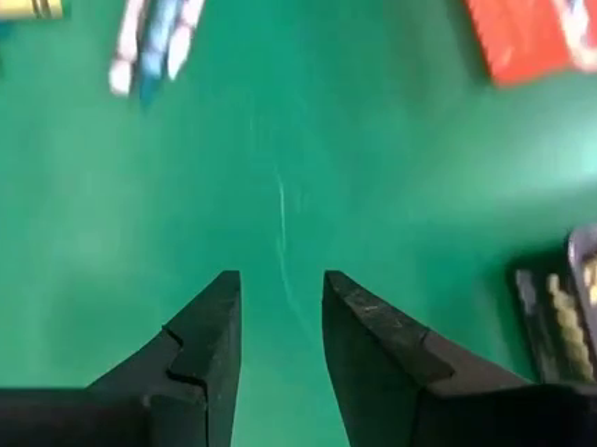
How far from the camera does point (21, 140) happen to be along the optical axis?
17.6 cm

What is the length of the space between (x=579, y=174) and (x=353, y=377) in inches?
8.54

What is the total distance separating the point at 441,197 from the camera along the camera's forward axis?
0.225 m

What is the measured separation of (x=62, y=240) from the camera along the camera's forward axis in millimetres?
177

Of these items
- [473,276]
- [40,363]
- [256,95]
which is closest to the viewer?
[40,363]

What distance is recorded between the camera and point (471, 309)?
0.737ft

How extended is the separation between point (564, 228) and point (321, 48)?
0.153 meters

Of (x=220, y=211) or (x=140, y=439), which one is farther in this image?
(x=220, y=211)

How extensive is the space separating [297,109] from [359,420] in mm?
155

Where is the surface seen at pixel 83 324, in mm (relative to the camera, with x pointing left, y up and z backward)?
(89, -42, -177)

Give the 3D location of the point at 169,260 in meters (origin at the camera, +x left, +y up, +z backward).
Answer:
(0.056, -0.016, -0.188)

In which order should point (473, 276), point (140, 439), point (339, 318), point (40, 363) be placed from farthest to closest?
point (473, 276) > point (40, 363) > point (339, 318) > point (140, 439)

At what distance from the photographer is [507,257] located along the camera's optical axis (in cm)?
23.2

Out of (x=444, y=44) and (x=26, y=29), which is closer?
(x=26, y=29)

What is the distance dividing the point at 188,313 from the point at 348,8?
191 millimetres

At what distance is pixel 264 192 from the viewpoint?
20.2 centimetres

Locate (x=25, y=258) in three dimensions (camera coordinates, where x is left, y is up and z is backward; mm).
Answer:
(112, -14, -172)

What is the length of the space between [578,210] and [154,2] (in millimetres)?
233

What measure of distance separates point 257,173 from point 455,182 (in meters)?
0.098

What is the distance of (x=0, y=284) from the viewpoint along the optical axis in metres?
0.169

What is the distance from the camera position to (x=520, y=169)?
0.239m

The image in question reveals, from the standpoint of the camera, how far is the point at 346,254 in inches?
8.26

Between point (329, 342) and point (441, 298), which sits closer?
point (329, 342)
